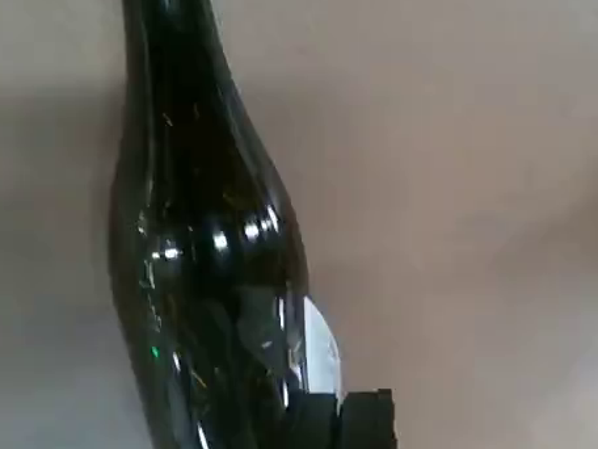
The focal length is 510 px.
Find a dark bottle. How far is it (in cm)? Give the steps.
Position in the image: (207, 261)
Endpoints: (110, 220), (283, 189)
Size in pixels = sqrt((283 - 110)^2 + (220 - 189)^2) = 176 px
Real size: about 7.2 cm
Distance from the camera = focal length * real size / size in pixels = 510 * 7.2 / 176 = 20.9 cm
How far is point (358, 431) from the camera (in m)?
0.116
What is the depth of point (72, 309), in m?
0.250
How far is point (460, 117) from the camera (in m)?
0.309
